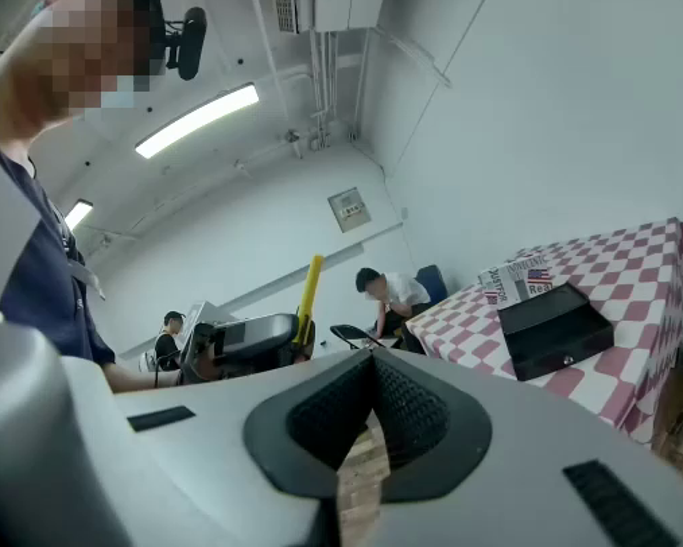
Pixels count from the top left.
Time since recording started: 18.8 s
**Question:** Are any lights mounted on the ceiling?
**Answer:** Yes, there are.

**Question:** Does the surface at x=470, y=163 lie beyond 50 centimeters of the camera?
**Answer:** Yes

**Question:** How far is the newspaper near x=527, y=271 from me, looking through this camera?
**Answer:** 53 centimeters

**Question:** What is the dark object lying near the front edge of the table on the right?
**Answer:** It is a flat black box or case with a small round silvery spot on its front that looks like a lock.

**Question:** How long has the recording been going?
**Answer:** The recording has been going for 18.8 s.

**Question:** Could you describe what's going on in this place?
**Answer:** This is a tilted wide-angle view of a white-walled room, with a person in dark blue close by on the left and two other people farther back. On the right is a table covered with a checked cloth, holding a black case and some printed paper. Pipes run along the ceiling, and part of the gripper fills the foreground.

